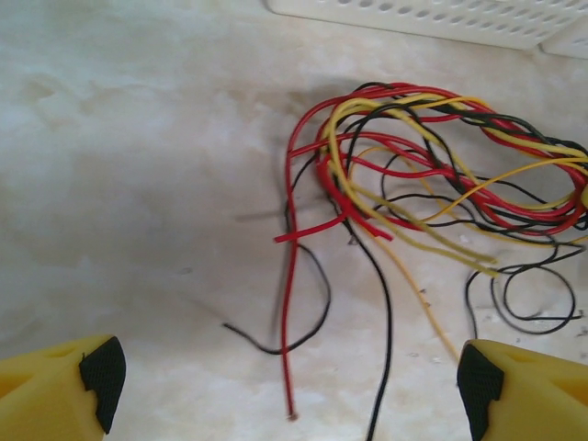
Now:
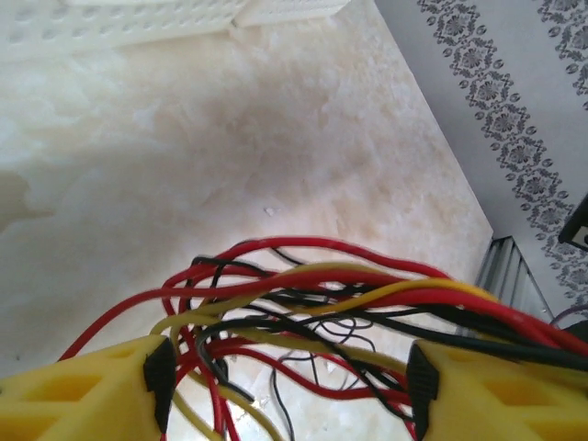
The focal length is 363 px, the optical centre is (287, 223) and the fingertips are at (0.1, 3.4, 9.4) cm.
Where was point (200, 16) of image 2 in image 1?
[514, 28]
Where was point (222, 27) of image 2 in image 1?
[530, 46]
